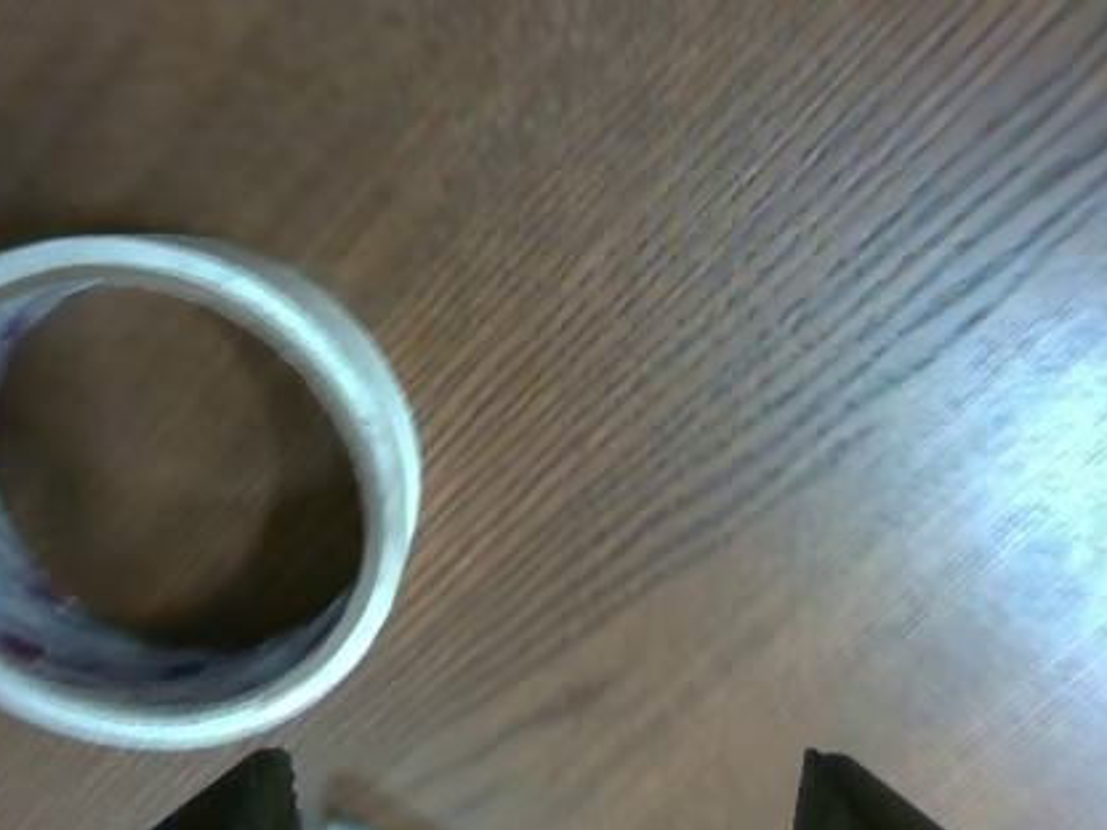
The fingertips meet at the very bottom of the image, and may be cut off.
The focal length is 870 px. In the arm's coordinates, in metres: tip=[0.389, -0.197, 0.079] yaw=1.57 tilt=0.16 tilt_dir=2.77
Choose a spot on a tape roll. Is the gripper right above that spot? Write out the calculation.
Tape roll: at (110, 690)
Where the gripper would land: (531, 534)
Gap right in the image: about -0.079 m
Gap up in the image: about -0.023 m
Image right, in the arm's axes = (cos(yaw), sin(yaw)) = (cos(1.57), sin(1.57)) = (0.001, 1.000)
Image up, in the arm's axes = (-sin(yaw), cos(yaw)) = (-1.000, 0.001)
Move = gap right * image right + gap up * image up = -0.079 * (0.001, 1.000) + (-0.023) * (-1.000, 0.001) = (0.023, -0.079) m
New position = tip + move = (0.389, -0.197) + (0.023, -0.079) = (0.412, -0.276) m
Length of the move = sqrt(0.023^2 + (-0.079)^2) = 0.082 m
Lined up (within 0.02 m)? 0.082 >= 0.02, so no
